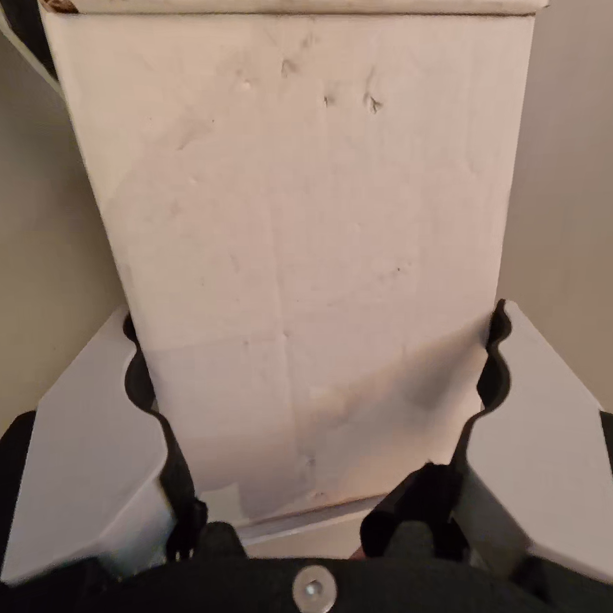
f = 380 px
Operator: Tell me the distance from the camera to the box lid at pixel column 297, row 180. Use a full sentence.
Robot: The box lid at pixel column 297, row 180 lies at roughly 93 millimeters from the camera.
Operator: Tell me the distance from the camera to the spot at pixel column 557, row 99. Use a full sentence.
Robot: The spot at pixel column 557, row 99 lies at roughly 169 millimeters from the camera.
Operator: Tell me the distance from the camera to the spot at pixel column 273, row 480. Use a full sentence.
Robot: The spot at pixel column 273, row 480 lies at roughly 121 millimeters from the camera.
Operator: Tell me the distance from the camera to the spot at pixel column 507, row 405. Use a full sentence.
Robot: The spot at pixel column 507, row 405 lies at roughly 81 millimeters from the camera.
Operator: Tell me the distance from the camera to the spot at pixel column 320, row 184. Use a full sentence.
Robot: The spot at pixel column 320, row 184 lies at roughly 94 millimeters from the camera.
